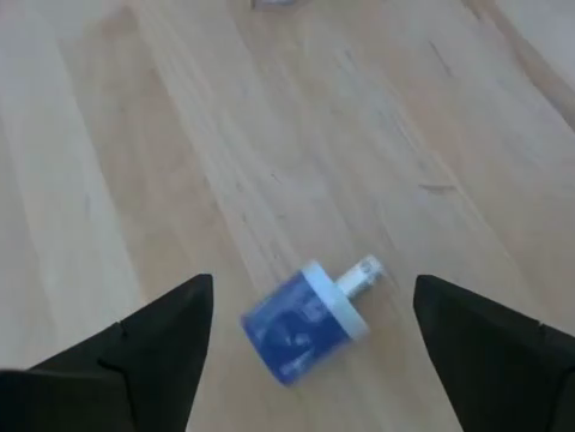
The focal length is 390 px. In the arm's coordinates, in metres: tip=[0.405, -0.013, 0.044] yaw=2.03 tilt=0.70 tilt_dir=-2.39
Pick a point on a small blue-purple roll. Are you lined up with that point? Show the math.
Small blue-purple roll: at (304, 322)
Going straight down, the gripper lands at: (321, 295)
Offset right in the image ≈ -0.005 m
Offset up in the image ≈ -0.008 m
Image right, in the arm's axes = (cos(yaw), sin(yaw)) = (cos(2.03), sin(2.03)) = (-0.443, 0.896)
Image up, in the arm's axes = (-sin(yaw), cos(yaw)) = (-0.896, -0.443)
Move = offset right · image right + offset up · image up = -0.005 · (-0.443, 0.896) + (-0.008) · (-0.896, -0.443) = (0.009, -0.001) m
Goal = tip + move = (0.405, -0.013) + (0.009, -0.001) = (0.414, -0.014) m
Length of the move = √(0.009² + (-0.001)²) = 0.009 m
Lined up (within 0.02 m)? 0.009 < 0.02, so yes
